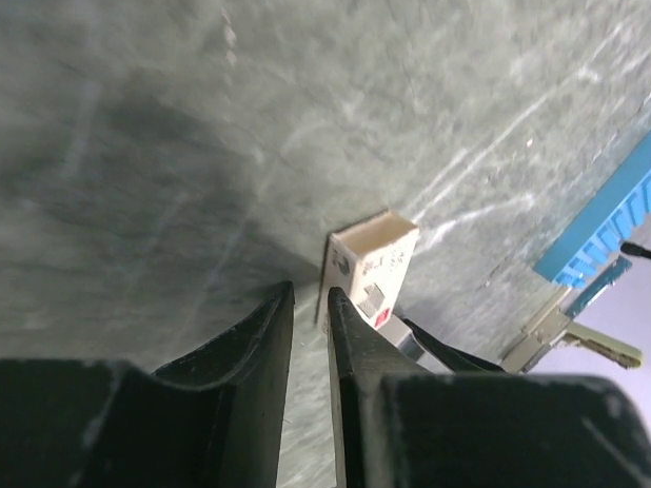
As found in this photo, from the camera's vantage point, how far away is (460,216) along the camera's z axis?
20.1 centimetres

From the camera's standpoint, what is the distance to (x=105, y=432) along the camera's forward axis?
0.031m

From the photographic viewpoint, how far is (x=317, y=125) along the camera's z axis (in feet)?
0.368

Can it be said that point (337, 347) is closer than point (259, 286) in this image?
Yes

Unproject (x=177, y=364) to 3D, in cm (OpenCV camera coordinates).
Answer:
(-2.8, 2.3, 7.8)

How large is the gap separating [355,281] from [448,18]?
86mm

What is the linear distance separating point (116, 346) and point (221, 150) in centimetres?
6.6

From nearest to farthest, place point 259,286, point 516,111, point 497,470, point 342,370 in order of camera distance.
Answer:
point 497,470
point 342,370
point 259,286
point 516,111

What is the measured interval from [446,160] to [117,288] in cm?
12.4

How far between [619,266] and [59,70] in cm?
56.0

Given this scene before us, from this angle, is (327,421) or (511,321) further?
(511,321)

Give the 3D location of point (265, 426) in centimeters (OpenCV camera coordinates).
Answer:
(-1.2, 3.7, 8.4)

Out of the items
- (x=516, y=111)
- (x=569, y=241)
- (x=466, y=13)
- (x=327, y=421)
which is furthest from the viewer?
(x=569, y=241)

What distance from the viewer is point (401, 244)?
149mm

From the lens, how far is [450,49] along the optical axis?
0.125 meters

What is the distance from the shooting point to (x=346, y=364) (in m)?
0.079

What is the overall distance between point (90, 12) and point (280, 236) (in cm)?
7.7

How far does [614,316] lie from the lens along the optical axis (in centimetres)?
76.0

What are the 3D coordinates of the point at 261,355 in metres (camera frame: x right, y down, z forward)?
(-0.013, 0.023, 0.083)

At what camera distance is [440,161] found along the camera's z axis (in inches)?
6.29

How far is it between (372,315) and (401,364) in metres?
0.087

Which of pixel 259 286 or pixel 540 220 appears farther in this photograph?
pixel 540 220

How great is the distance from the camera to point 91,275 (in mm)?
99
